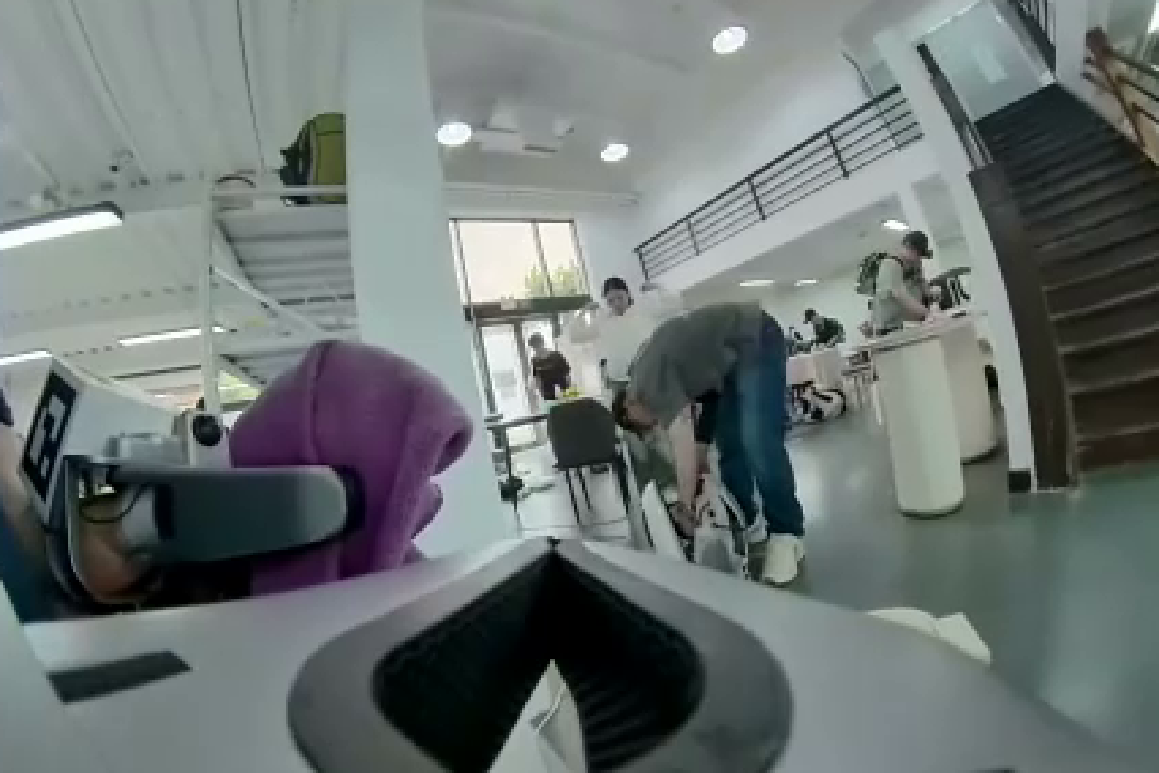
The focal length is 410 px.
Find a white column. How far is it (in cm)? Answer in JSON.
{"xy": [401, 254], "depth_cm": 100.6}
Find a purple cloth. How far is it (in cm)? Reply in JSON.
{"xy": [360, 409], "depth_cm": 14.4}
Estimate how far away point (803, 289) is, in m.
6.69
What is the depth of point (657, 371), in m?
1.58
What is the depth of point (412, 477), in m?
0.14
